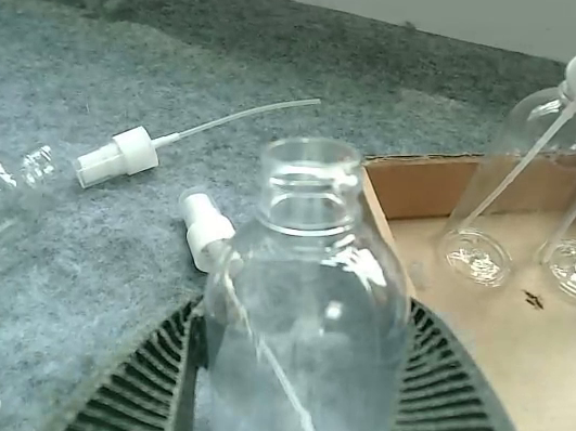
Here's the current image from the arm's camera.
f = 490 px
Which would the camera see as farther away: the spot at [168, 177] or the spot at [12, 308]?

The spot at [168, 177].

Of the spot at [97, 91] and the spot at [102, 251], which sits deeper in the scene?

The spot at [97, 91].

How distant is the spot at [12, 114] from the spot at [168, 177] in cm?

Roughly 10.8cm.

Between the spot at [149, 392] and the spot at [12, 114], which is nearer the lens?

The spot at [149, 392].

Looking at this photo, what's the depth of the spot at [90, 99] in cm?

Roughly 30.9cm.

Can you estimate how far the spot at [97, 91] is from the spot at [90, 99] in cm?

Roughly 0.9cm.

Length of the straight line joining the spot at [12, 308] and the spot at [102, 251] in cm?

Roughly 4.4cm.

